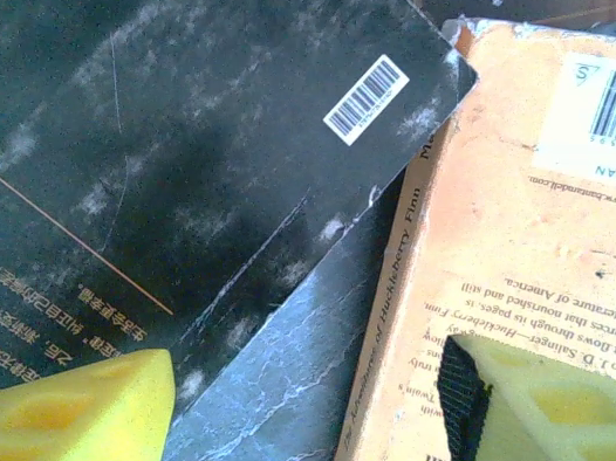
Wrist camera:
[INFO] hand-frame displacement to the orange paperback @ (528,235): 7 centimeters to the right; 0 centimeters up; 5 centimeters forward
